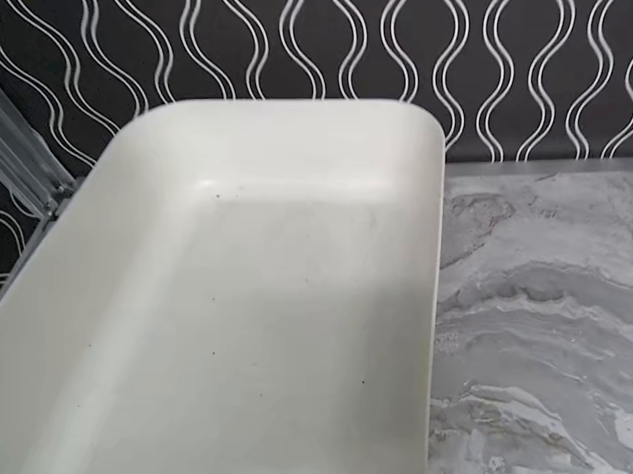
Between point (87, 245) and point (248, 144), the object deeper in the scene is point (248, 144).
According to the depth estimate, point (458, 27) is 36 cm from the camera.
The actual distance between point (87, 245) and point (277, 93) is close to 19 cm.
